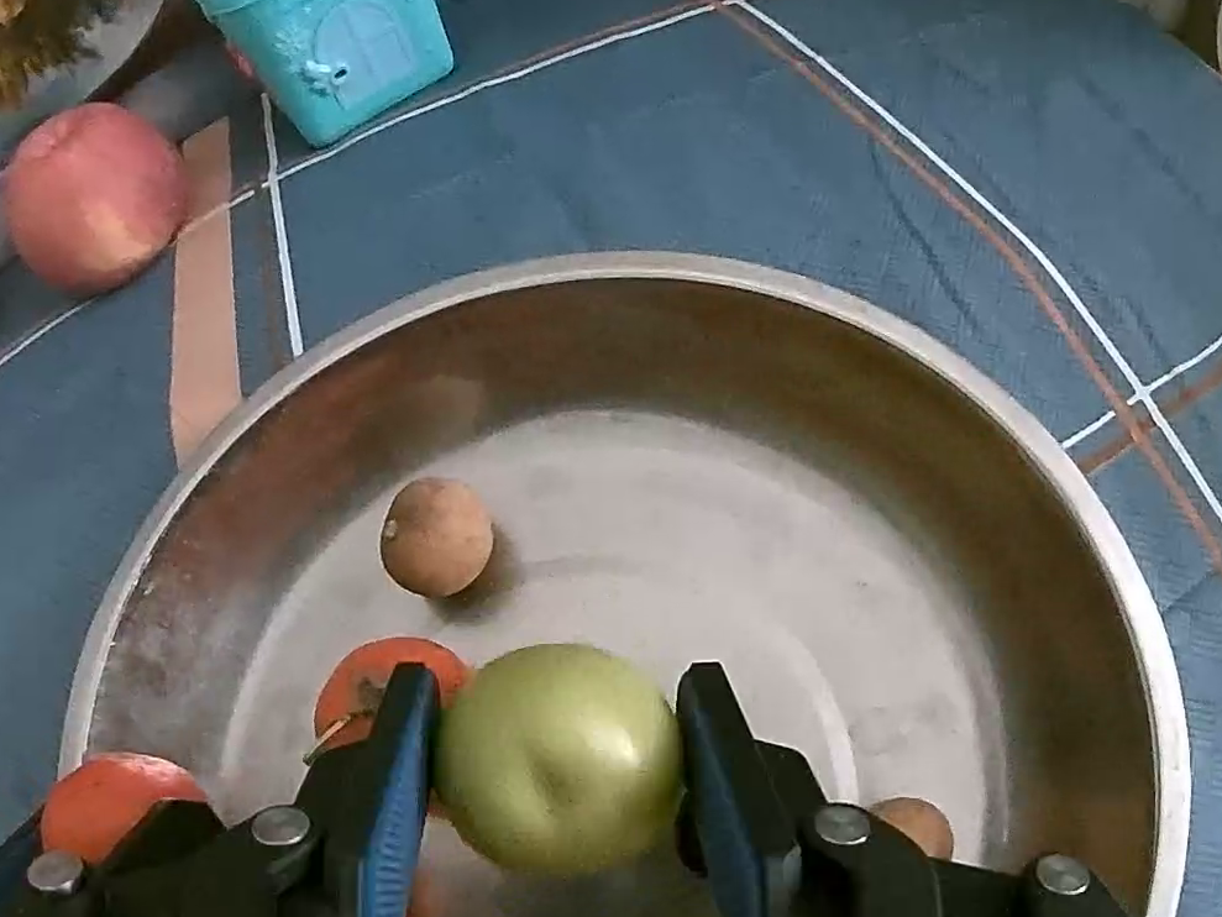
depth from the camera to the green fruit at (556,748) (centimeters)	9.4
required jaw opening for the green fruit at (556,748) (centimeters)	3.4
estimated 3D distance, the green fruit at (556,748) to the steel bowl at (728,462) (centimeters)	9.0
